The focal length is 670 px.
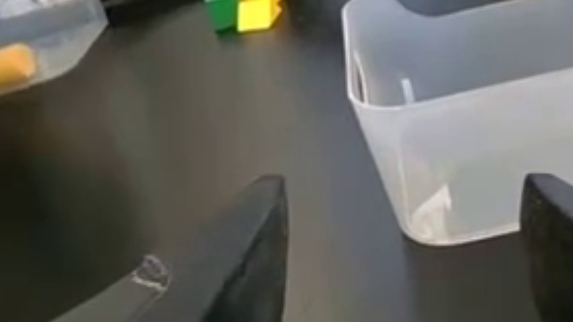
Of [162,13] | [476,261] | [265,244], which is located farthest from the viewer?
[162,13]

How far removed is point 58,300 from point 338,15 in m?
0.340

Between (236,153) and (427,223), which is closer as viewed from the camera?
(427,223)

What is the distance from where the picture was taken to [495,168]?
0.289 meters

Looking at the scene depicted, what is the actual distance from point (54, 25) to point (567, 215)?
577 mm

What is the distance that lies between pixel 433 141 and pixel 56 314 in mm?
214

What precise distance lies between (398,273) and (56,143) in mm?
314

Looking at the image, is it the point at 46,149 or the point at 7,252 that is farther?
the point at 46,149

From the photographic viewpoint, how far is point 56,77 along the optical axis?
644 millimetres

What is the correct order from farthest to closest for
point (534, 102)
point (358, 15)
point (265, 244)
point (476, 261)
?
point (358, 15) > point (476, 261) > point (534, 102) > point (265, 244)

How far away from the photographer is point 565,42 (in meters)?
0.388

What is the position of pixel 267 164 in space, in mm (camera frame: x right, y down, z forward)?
(-10, 1, 423)

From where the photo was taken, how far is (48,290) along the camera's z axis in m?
0.381

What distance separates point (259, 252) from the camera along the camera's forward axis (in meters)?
0.084

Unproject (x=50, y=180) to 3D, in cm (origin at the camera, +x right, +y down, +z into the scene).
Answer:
(-16.0, 1.2, 48.2)

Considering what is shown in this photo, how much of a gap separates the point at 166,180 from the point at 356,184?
0.425ft

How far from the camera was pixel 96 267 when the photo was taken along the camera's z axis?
386 millimetres

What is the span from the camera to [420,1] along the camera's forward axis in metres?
0.566

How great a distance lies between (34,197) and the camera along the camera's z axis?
0.470 meters

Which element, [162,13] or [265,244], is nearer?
[265,244]

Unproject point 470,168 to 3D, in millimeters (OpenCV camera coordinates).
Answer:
(81, 3, 290)

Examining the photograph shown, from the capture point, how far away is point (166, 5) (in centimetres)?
73.7

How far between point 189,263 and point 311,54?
1.554ft
